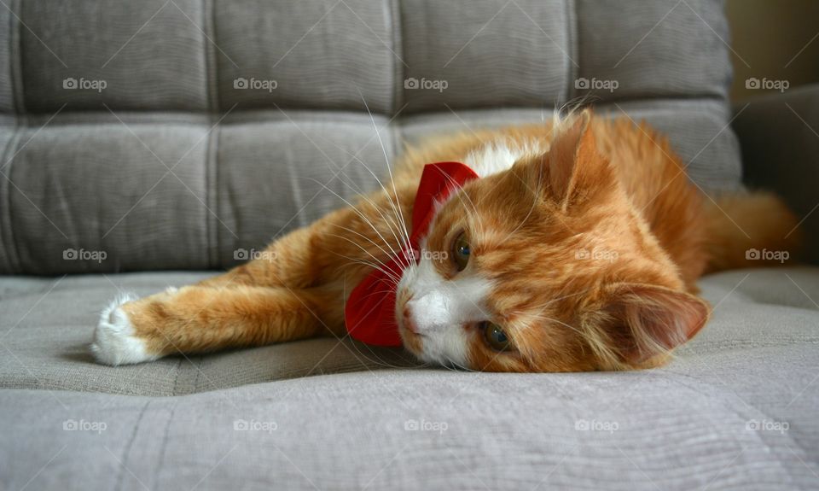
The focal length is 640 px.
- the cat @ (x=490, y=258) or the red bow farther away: red bow
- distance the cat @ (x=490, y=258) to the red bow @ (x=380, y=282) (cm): 5.8
